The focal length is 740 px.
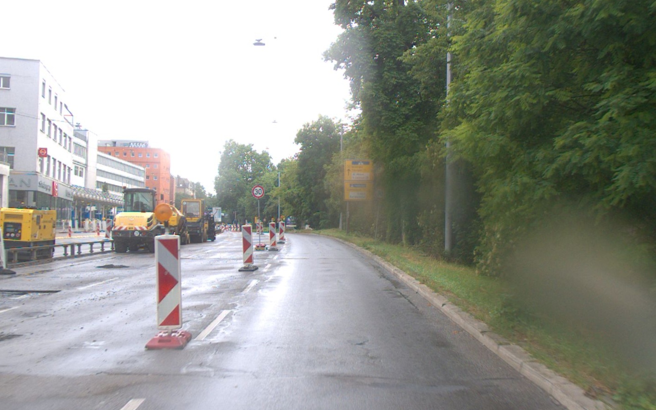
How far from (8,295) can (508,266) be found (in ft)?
41.7

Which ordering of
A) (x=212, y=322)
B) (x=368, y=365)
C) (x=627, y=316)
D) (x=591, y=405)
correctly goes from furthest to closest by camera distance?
(x=627, y=316)
(x=212, y=322)
(x=368, y=365)
(x=591, y=405)

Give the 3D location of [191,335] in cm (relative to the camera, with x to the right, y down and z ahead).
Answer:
(-166, 152, 905)

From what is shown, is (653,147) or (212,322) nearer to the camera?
(653,147)

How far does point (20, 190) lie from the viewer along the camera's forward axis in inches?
3029

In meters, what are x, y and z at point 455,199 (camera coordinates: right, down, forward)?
(5.50, -0.22, 31.78)

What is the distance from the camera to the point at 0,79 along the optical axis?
8020cm

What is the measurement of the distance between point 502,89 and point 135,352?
7514 millimetres

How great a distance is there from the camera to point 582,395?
588 centimetres

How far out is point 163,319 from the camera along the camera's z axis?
29.4 ft

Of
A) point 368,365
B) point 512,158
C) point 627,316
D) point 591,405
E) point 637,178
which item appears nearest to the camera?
point 591,405

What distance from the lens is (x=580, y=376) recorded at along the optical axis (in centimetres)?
649

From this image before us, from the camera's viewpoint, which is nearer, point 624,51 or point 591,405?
point 591,405

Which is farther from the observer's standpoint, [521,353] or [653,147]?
[653,147]

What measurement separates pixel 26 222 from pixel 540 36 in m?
18.1

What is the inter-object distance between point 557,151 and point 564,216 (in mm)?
1482

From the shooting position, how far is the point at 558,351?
24.9 feet

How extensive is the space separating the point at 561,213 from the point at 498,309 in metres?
2.98

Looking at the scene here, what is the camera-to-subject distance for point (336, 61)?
4779 centimetres

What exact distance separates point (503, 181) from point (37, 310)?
7.48 m

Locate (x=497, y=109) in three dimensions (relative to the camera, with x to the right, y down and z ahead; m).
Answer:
(2.74, -1.46, 11.92)

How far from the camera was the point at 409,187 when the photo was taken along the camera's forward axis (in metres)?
36.1

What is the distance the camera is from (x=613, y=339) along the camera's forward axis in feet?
28.3
